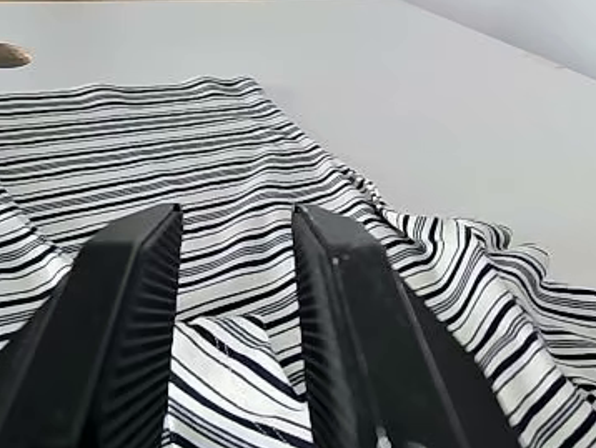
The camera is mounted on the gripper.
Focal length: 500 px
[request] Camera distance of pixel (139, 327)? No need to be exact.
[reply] 7 centimetres
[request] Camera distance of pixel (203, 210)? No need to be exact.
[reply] 29 centimetres
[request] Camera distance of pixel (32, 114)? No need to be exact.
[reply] 32 centimetres
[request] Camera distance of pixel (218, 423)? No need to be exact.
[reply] 18 centimetres
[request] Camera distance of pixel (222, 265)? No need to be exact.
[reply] 26 centimetres
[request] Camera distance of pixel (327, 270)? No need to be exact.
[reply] 7 centimetres
